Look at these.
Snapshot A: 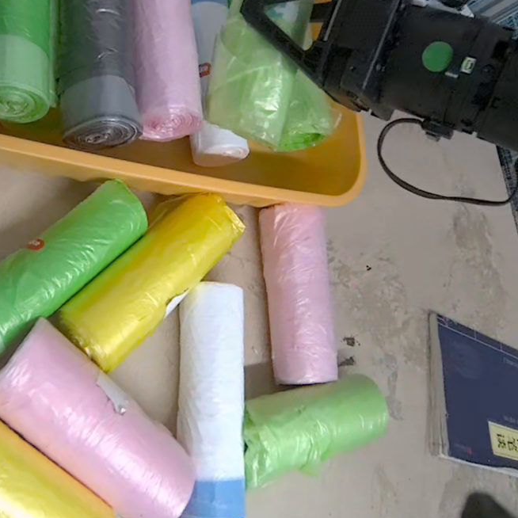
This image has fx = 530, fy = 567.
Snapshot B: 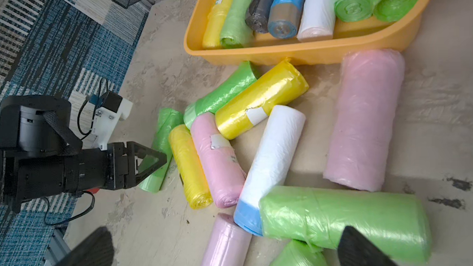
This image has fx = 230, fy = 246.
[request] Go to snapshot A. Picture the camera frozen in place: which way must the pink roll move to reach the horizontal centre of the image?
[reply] right
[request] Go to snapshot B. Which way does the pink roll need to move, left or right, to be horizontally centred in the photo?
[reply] left
